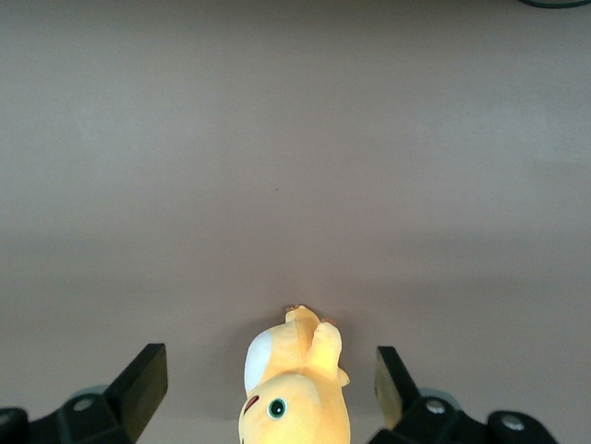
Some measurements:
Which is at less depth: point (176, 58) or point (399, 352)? Point (176, 58).
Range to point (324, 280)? 540mm.
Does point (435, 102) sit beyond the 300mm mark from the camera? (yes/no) Yes.
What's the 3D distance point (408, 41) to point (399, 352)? 468mm.
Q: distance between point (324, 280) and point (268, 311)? 96mm.
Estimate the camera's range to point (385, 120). 515mm.
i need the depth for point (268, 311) 547mm.
